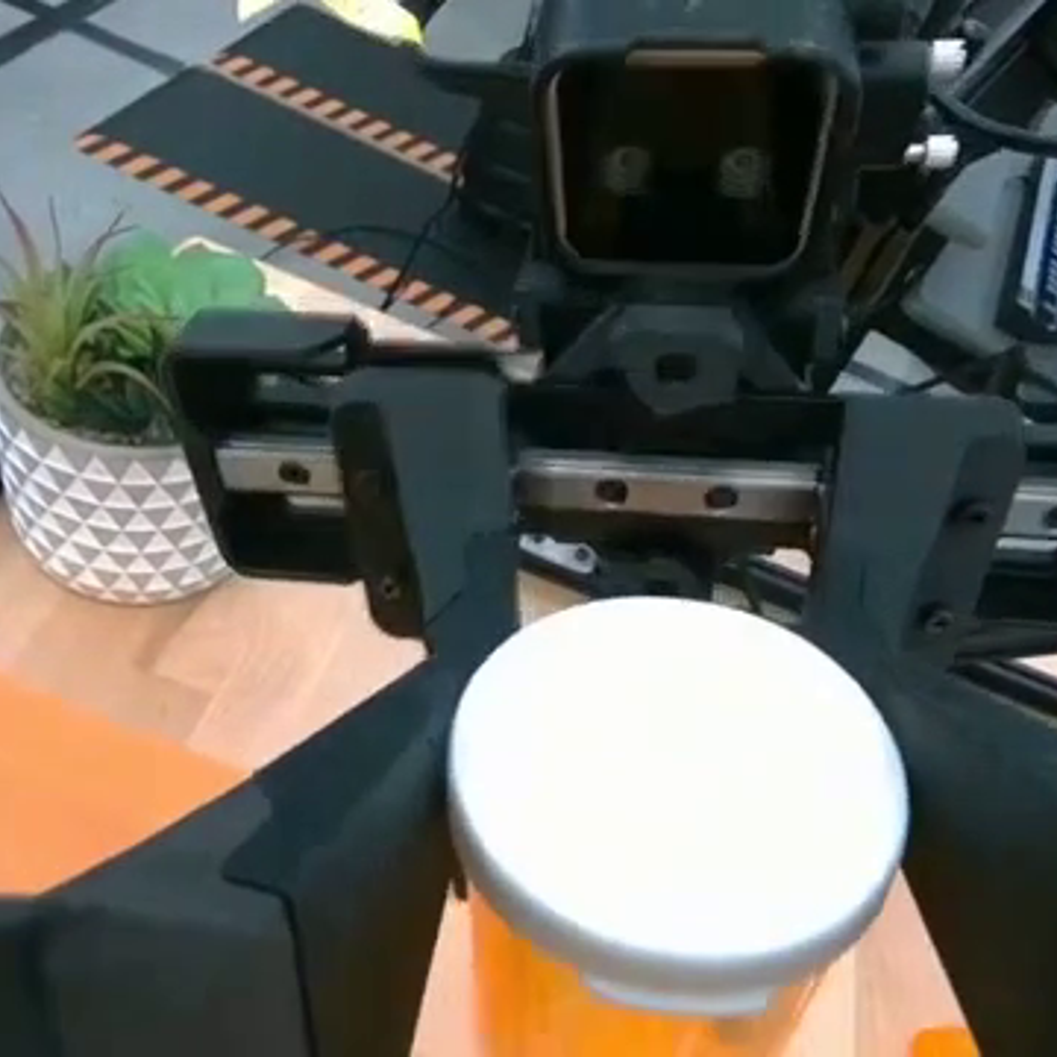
Can you tell whether the white cap @ (679, 803) is broader than 3in?
(A) Yes (B) No
Answer: B
Estimate depth: the white cap @ (679, 803).
(A) 2.2in (B) 3.5in
Answer: B
Please compute the straight-line distance between the green plant @ (92, 309) and the white cap @ (679, 803).
(A) 9.4in (B) 28.3in (C) 16.3in (D) 49.2in
Answer: C
